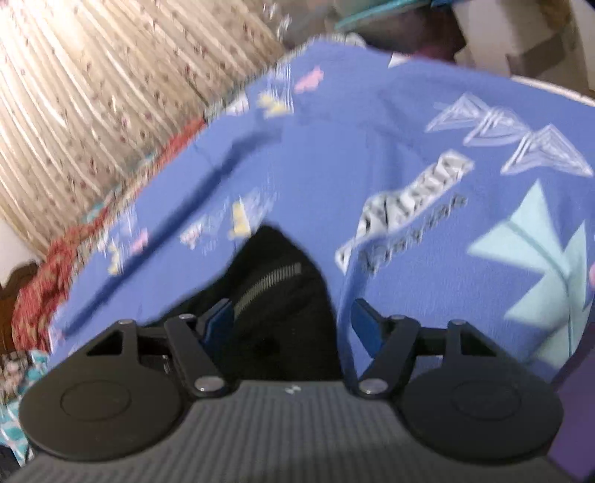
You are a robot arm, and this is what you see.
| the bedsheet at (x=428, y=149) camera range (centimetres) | 24.5 |
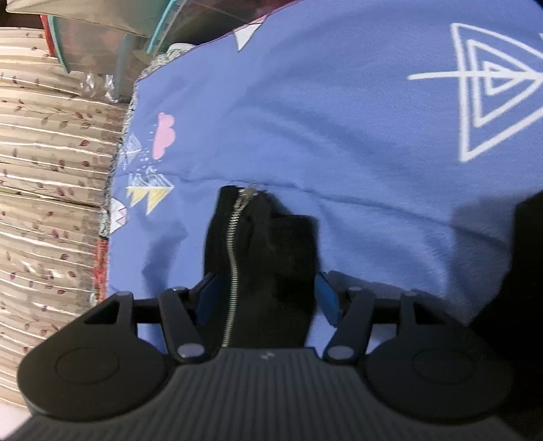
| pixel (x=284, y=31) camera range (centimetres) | 21.4 |
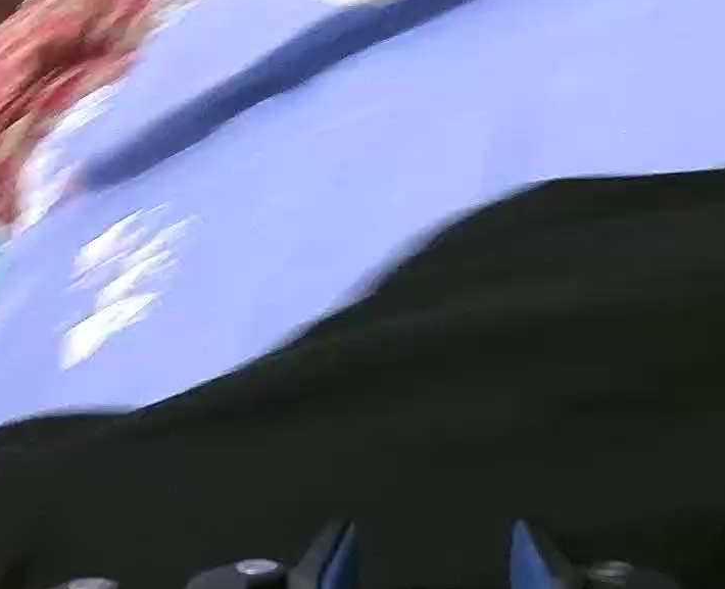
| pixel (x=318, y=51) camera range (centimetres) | 59.8 |
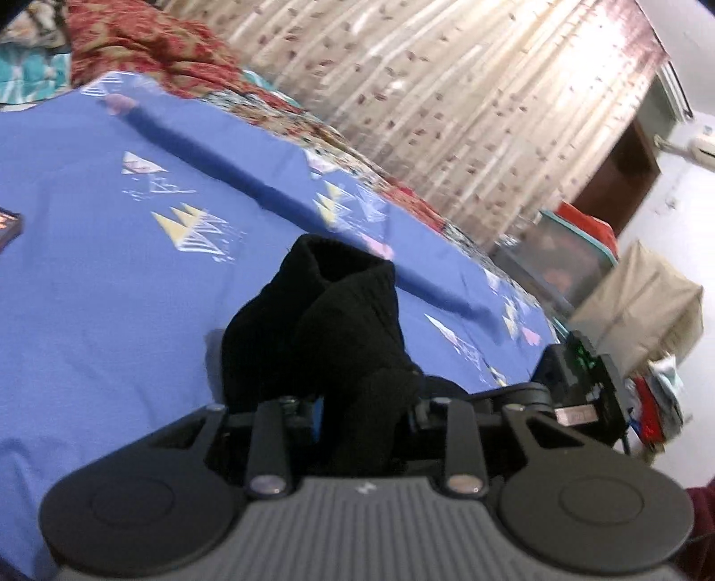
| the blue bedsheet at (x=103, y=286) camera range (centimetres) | 18.5 |
